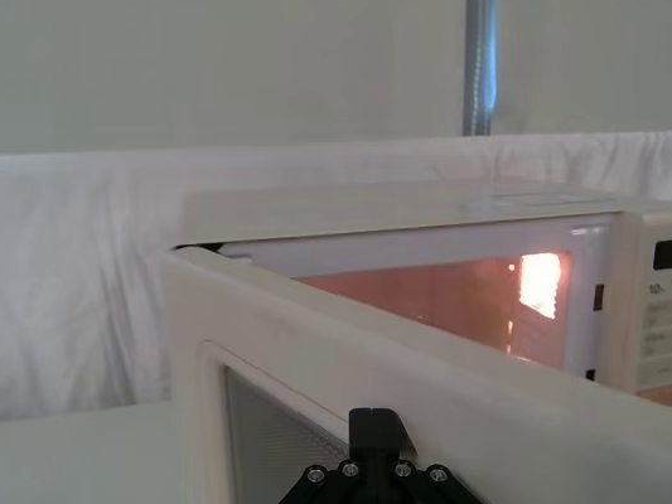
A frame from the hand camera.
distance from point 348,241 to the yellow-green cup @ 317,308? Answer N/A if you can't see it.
N/A

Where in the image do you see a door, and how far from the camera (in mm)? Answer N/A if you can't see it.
438,408, 159 millimeters

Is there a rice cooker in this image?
nope

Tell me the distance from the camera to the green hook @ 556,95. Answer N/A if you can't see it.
N/A

